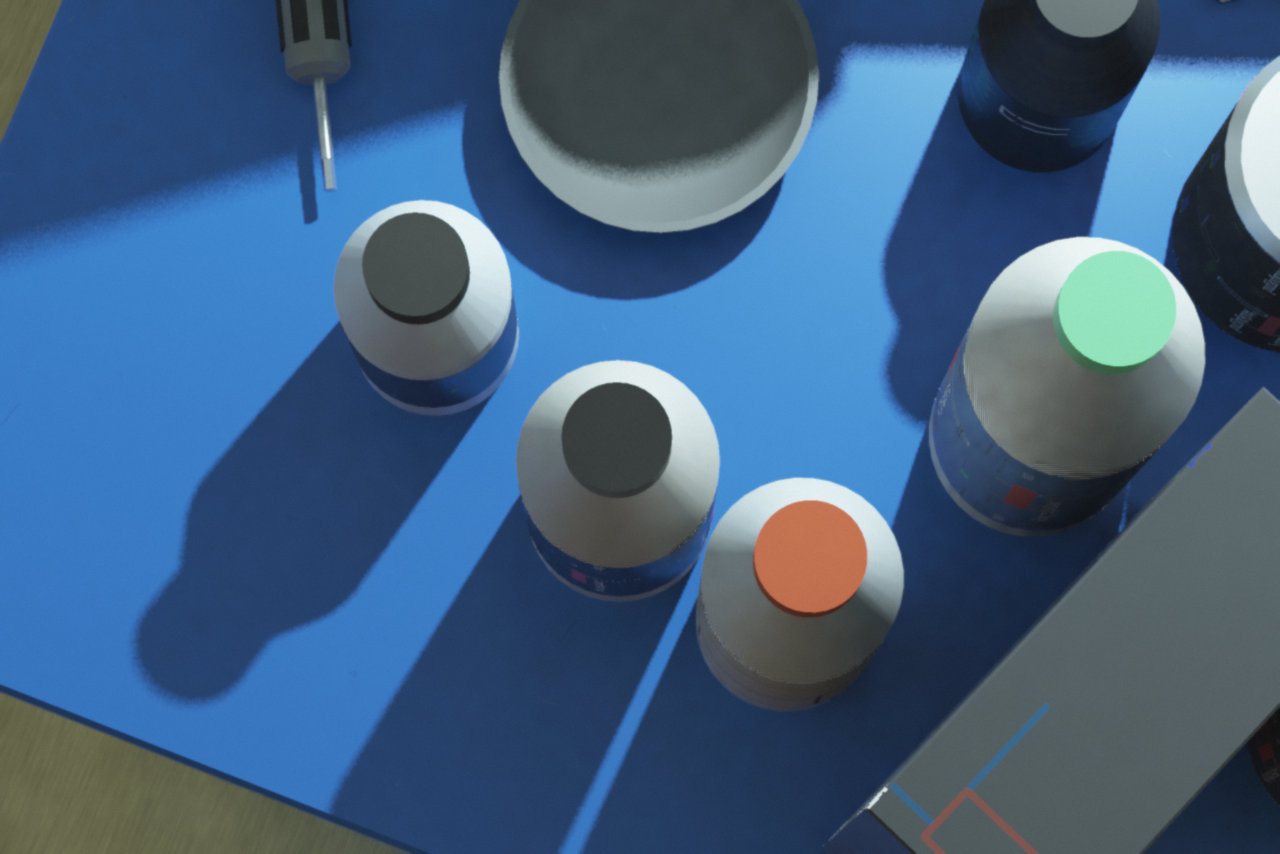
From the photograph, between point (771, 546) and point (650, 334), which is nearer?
point (771, 546)

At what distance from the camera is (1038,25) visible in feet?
3.35

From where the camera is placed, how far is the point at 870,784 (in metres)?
1.09

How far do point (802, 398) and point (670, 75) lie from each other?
0.362 ft

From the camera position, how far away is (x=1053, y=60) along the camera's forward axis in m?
1.03

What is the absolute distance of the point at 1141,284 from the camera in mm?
912

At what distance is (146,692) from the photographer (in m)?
1.10

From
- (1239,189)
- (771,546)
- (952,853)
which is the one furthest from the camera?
(1239,189)

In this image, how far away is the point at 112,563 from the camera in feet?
3.63

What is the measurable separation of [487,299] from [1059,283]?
0.590 ft

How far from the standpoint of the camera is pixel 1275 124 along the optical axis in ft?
3.33

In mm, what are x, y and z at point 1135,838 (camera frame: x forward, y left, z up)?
(877, -121, -101)

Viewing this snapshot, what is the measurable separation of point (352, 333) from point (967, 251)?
0.672ft

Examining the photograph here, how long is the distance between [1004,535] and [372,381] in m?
0.20

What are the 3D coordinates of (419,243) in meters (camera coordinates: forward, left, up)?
(1.013, 0.062, 0.052)

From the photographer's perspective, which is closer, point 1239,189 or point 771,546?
point 771,546

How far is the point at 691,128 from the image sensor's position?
1.12 metres

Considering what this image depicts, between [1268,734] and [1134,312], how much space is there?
0.20m

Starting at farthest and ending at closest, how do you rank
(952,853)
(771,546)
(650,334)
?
1. (650,334)
2. (771,546)
3. (952,853)

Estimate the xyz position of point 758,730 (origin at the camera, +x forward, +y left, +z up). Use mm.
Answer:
(1097, -36, -93)

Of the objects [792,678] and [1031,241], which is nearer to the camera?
[792,678]

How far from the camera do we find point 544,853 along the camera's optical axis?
42.95 inches

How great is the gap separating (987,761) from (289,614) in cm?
29.6
